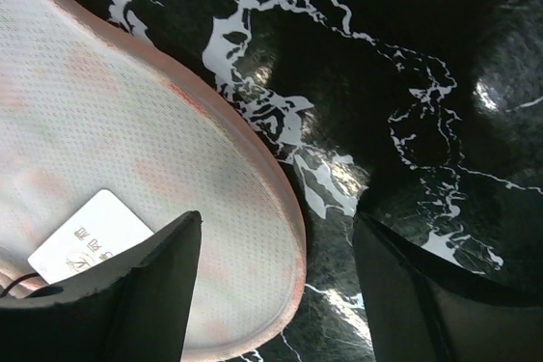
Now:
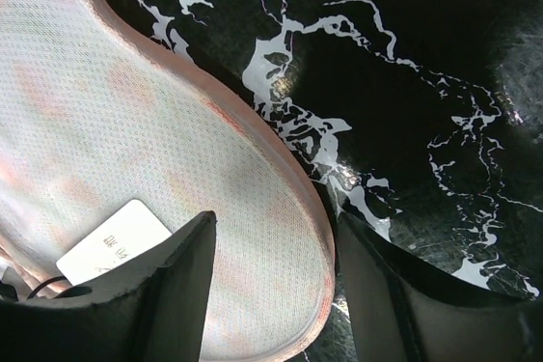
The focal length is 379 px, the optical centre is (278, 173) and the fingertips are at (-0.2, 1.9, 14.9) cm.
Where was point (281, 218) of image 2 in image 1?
[249, 200]
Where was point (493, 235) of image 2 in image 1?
[456, 206]
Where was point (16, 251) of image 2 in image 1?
out of view
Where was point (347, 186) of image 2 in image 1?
[313, 165]
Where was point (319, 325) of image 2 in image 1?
[293, 306]
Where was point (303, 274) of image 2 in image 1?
[275, 256]
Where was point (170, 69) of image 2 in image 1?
[128, 51]
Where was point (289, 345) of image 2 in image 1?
[266, 328]
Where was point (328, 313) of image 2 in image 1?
[301, 293]
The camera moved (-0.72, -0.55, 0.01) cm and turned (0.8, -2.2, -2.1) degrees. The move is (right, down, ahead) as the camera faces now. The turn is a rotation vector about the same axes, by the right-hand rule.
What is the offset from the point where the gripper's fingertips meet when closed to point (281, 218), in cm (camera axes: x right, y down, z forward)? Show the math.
In image 1: (249, 200)
Lens distortion: small
Without the rotation = (249, 200) rotated by (-0.8, 2.2, 2.1) degrees = (263, 204)
Shift in x = 263 − 281 = -18 px
Pixels from centre = 263 − 278 = -15 px
Depth = (focal length × move right − pixels from centre × move ahead) / shift = (379 × (-0.72) − (-15) × 0.01) / (-18) = (-272.88 − (-0.15)) / (-18) = -272.73 / (-18) = 15.2 cm
Right of the camera = (x − centre x) × depth / focal length = (281 − 278) × 15.2 / 379 = 0.1 cm
Down from the camera = (y − centre y) × depth / focal length = (218 − 173) × 15.2 / 379 = 1.8 cm
Offset = (right, down, depth) − fingertips = (0.1, 1.8, 15.2) − (-0.2, 1.9, 14.9) = (0.3, -0.1, 0.3) cm
Between the fingers? yes
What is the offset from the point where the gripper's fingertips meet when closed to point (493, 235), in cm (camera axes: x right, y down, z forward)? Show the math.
In image 1: (456, 206)
Lens distortion: small
Without the rotation = (456, 206) rotated by (-0.8, 2.2, 2.1) degrees = (473, 219)
Shift in x = 473 − 493 = -20 px
Pixels from centre = 473 − 278 = 195 px
Depth = (focal length × move right − pixels from centre × move ahead) / shift = (379 × (-0.72) − 195 × 0.01) / (-20) = (-272.88 − 1.95) / (-20) = -274.83 / (-20) = 13.7 cm
Right of the camera = (x − centre x) × depth / focal length = (493 − 278) × 13.7 / 379 = 7.8 cm
Down from the camera = (y − centre y) × depth / focal length = (235 − 173) × 13.7 / 379 = 2.2 cm
Offset = (right, down, depth) − fingertips = (7.8, 2.2, 13.7) − (-0.2, 1.9, 14.9) = (8.0, 0.3, -1.2) cm
Between the fingers? no
